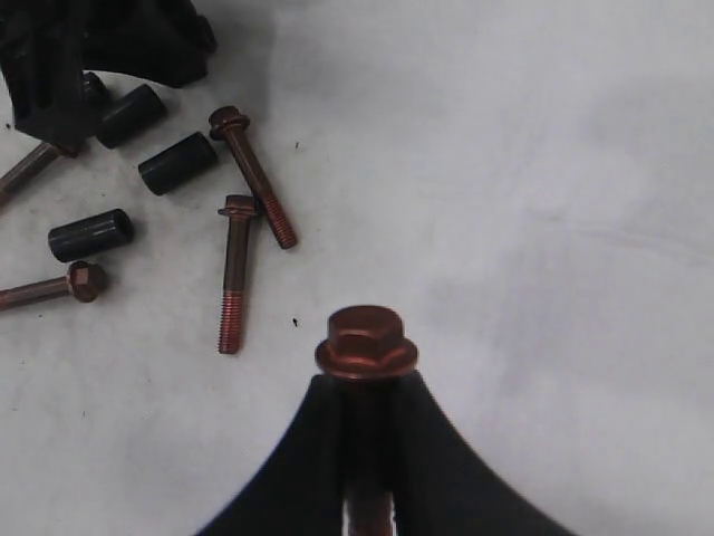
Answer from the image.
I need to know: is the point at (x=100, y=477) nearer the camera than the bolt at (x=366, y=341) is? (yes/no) No.
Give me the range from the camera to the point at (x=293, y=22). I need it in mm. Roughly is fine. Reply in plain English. I'd estimate 276 millimetres.
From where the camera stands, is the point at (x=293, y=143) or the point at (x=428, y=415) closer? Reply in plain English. The point at (x=428, y=415).
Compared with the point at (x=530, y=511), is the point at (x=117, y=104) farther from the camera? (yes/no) Yes.
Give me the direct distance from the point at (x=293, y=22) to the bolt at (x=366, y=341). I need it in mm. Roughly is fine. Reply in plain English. It comes to 223 millimetres.
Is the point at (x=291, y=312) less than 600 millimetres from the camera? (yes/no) Yes.
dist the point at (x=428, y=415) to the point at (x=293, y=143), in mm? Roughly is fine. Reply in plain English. Somewhere around 195 millimetres.
